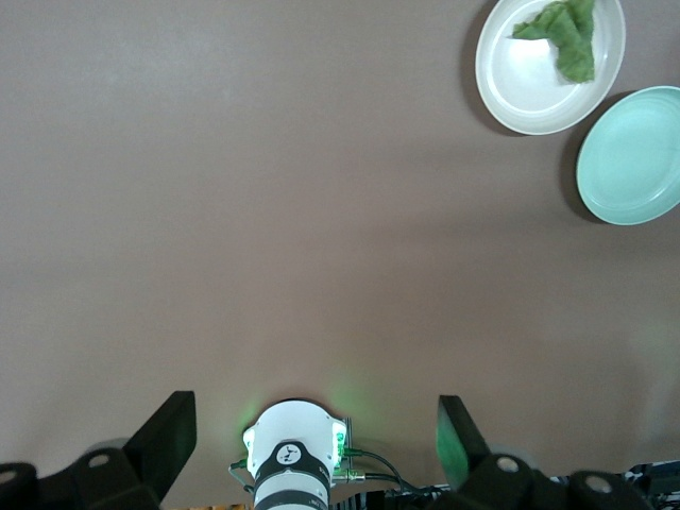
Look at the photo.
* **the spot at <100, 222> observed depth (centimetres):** 59
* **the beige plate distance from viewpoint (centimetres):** 56
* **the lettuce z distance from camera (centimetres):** 52
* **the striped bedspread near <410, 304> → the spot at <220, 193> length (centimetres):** no striped bedspread in view
